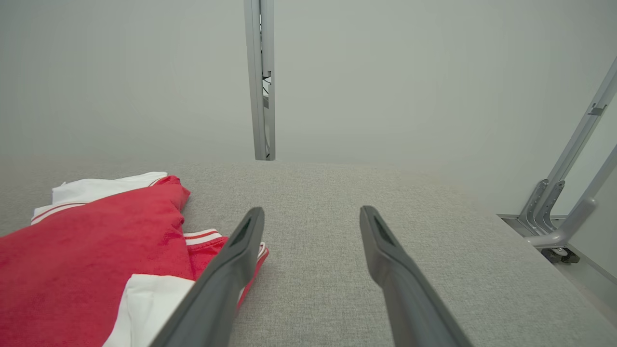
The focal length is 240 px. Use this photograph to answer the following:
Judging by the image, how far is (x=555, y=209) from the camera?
0.851 m

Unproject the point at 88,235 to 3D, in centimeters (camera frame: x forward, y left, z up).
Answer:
(19.2, 18.1, -5.2)

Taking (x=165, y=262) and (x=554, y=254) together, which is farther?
(x=554, y=254)

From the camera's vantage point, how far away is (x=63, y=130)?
0.691 meters

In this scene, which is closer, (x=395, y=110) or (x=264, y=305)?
(x=264, y=305)

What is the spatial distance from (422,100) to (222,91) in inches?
22.29

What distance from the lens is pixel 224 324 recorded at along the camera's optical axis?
0.065 metres

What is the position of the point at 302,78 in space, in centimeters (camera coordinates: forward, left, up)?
(64.8, 0.8, 26.0)

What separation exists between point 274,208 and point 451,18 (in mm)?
657

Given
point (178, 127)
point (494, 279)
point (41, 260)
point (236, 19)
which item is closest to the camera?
point (41, 260)

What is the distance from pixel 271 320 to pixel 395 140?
2.179 feet

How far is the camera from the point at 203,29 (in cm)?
59.0

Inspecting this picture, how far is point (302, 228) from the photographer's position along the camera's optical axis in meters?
0.277

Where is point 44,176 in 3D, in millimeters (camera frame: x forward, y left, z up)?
(360, 415, -4)

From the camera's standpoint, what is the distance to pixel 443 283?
0.223 meters

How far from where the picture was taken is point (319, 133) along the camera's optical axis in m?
0.722

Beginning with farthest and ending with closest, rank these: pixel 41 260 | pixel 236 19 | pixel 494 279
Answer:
pixel 236 19 → pixel 494 279 → pixel 41 260

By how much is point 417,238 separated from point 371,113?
0.488 metres

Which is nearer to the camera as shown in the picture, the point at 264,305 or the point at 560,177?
the point at 264,305

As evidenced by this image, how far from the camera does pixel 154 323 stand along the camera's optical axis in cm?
15.0

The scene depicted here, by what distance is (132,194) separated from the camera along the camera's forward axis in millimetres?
244

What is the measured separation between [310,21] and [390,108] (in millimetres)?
317

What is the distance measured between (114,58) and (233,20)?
338 mm
